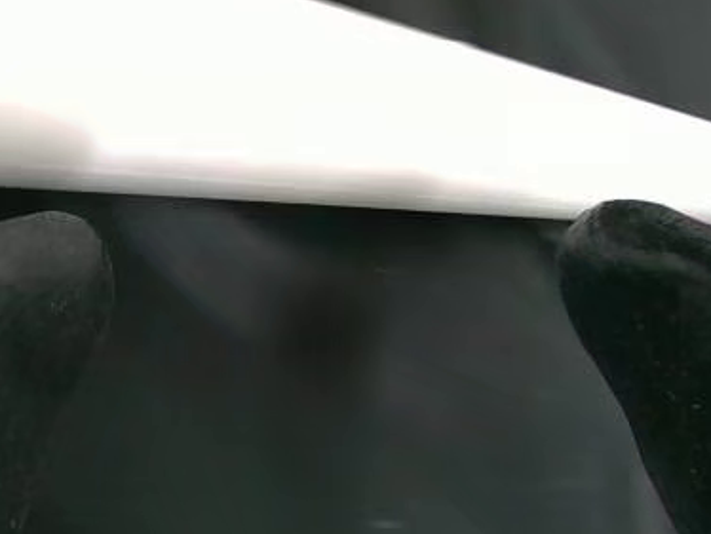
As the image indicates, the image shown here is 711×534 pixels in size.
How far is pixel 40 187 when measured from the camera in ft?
0.34

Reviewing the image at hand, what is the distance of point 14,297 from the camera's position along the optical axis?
7.2cm

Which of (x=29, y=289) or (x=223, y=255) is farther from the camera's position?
(x=223, y=255)

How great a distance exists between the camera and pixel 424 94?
0.13m

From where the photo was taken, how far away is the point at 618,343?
0.300 feet

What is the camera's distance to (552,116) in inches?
5.85

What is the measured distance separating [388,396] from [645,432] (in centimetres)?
5.6

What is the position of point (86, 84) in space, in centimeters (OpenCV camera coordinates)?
(-3.5, -2.3, 9.5)

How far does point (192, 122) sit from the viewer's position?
10.7cm

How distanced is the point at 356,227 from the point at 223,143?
3.9cm

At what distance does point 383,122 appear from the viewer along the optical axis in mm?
126

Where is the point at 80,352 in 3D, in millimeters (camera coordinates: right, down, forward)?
(-32, 10, 88)

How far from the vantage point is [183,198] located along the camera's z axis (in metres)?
0.12

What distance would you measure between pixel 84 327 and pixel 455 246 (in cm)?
8.4

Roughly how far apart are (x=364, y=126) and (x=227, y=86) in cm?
2.6

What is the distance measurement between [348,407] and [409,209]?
0.04 m

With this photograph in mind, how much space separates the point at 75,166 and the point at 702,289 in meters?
0.08

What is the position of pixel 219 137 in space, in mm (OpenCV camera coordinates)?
(-20, -19, 111)

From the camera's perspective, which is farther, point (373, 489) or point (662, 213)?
point (373, 489)

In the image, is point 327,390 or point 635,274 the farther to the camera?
point 327,390

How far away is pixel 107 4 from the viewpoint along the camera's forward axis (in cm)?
9.4
